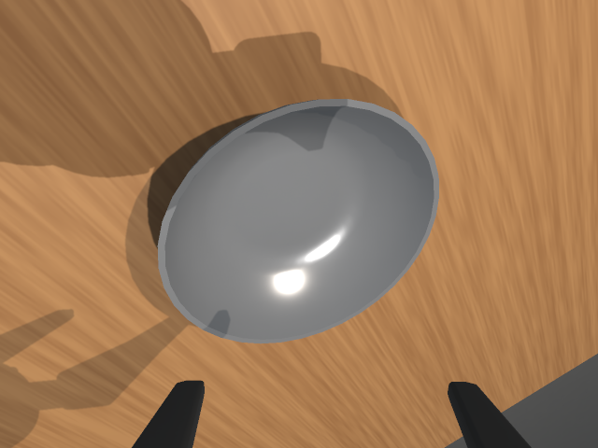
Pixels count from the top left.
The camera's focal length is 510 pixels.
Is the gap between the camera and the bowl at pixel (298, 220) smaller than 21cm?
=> No.
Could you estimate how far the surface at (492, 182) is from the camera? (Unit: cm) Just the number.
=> 31.5
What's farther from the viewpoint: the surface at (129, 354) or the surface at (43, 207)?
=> surface at (129, 354)
